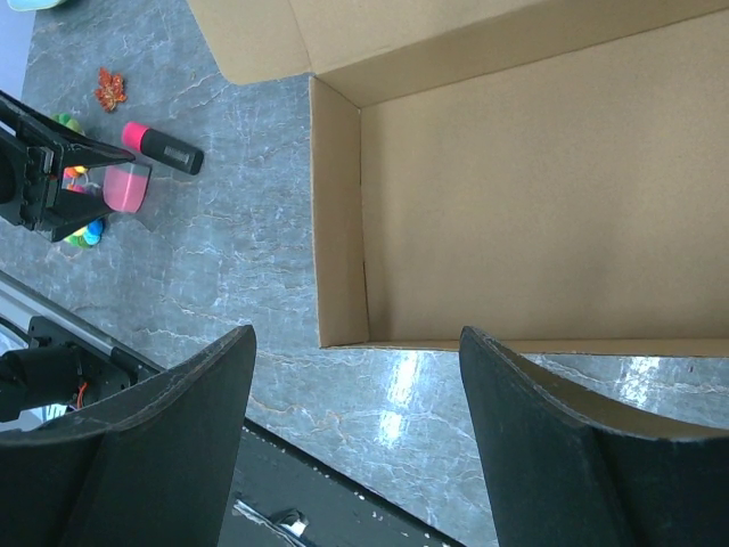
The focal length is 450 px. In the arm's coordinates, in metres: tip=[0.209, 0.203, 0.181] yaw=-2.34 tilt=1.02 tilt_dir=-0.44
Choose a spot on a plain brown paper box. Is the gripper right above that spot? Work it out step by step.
Plain brown paper box: pixel (519, 158)
Going straight down, the gripper lands at: (477, 321)
Gap right in the image ≈ 0.031 m
Gap up in the image ≈ 0.104 m
Image right, in the arm's axes = (cos(yaw), sin(yaw)) = (cos(-2.34), sin(-2.34)) = (-0.696, -0.718)
Image up, in the arm's axes = (-sin(yaw), cos(yaw)) = (0.718, -0.696)
Move = gap right × image right + gap up × image up = 0.031 × (-0.696, -0.718) + 0.104 × (0.718, -0.696) = (0.053, -0.095) m
Target = tip + move = (0.209, 0.203) + (0.053, -0.095) = (0.262, 0.108) m
Distance to move = √(0.053² + (-0.095)²) = 0.109 m
Lined up (within 0.02 m)? 0.109 ≥ 0.02, so no
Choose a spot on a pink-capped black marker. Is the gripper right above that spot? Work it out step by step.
Pink-capped black marker: pixel (161, 147)
Going straight down, the gripper lands at: (477, 321)
Gap right in the image ≈ -0.292 m
Gap up in the image ≈ 0.164 m
Image right, in the arm's axes = (cos(yaw), sin(yaw)) = (cos(-2.34), sin(-2.34)) = (-0.696, -0.718)
Image up, in the arm's axes = (-sin(yaw), cos(yaw)) = (0.718, -0.696)
Move = gap right × image right + gap up × image up = -0.292 × (-0.696, -0.718) + 0.164 × (0.718, -0.696) = (0.321, 0.096) m
Target = tip + move = (0.209, 0.203) + (0.321, 0.096) = (0.530, 0.299) m
Distance to move = √(0.321² + 0.096²) = 0.335 m
Lined up (within 0.02 m)? 0.335 ≥ 0.02, so no
